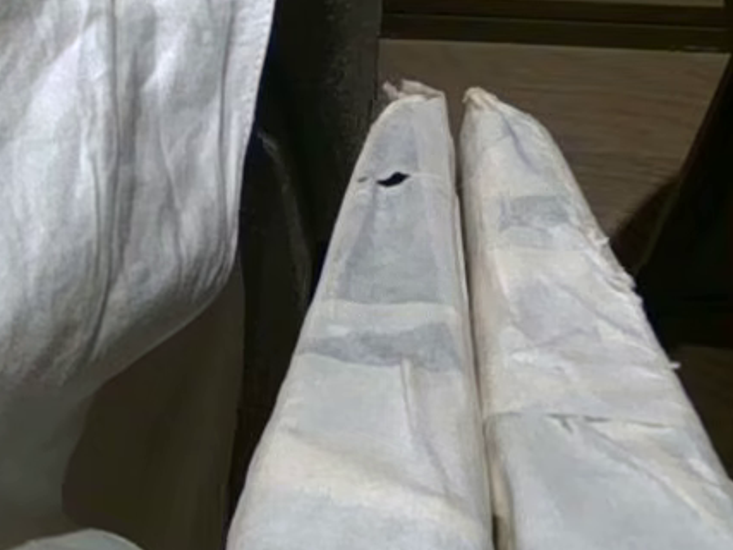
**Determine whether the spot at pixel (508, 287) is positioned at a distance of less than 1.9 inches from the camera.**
no

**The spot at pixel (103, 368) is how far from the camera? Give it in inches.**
8.8 inches from the camera.

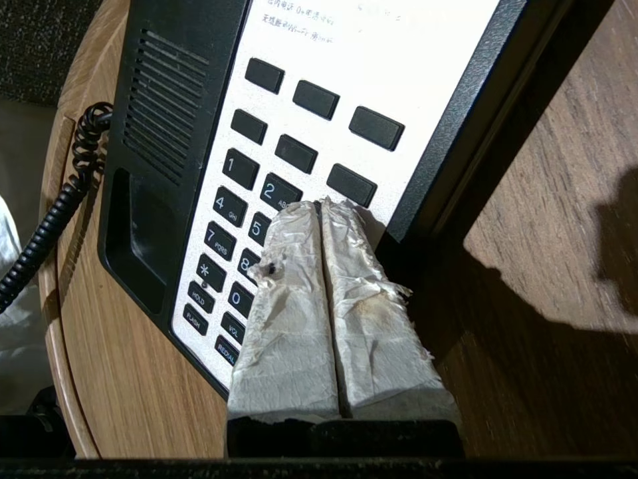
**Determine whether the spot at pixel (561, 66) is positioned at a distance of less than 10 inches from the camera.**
yes

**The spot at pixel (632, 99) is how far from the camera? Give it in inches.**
5.1 inches from the camera.

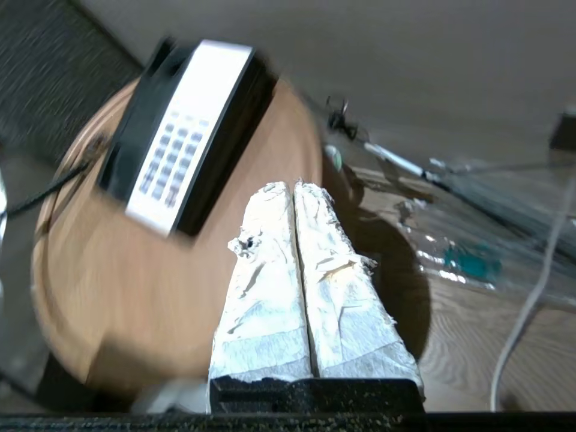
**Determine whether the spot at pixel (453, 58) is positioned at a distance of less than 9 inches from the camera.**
no

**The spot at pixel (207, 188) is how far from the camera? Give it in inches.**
15.8 inches from the camera.

